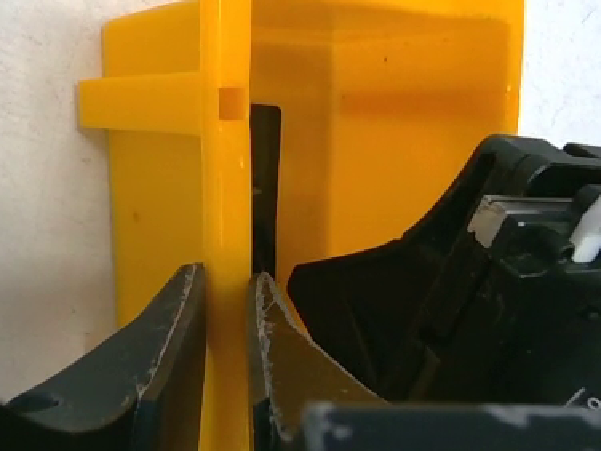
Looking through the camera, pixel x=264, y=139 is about 0.232m away.
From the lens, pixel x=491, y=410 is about 0.035m away.
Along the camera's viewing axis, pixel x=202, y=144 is 0.135m out.
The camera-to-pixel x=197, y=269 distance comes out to 0.142m.
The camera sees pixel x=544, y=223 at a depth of 0.135m.
